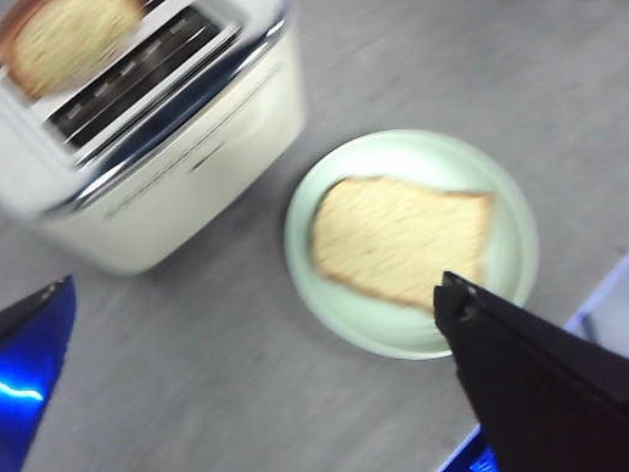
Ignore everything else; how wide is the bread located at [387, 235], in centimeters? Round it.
14
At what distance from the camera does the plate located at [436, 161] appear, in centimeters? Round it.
50
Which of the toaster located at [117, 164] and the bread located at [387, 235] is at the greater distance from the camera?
bread
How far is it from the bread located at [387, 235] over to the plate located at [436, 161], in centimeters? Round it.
8
